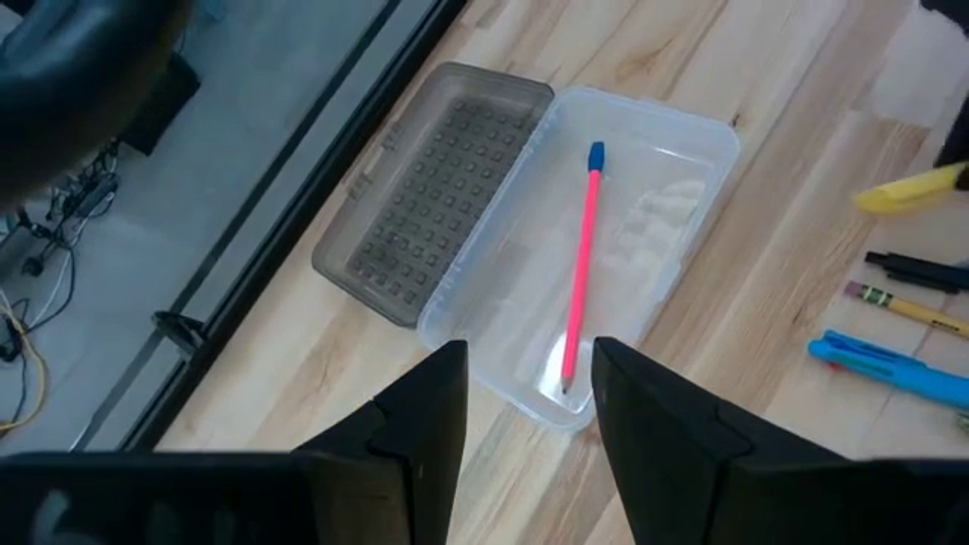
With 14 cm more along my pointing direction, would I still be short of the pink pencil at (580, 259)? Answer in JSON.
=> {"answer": true}
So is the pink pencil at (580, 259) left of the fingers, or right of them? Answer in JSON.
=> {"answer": "right"}
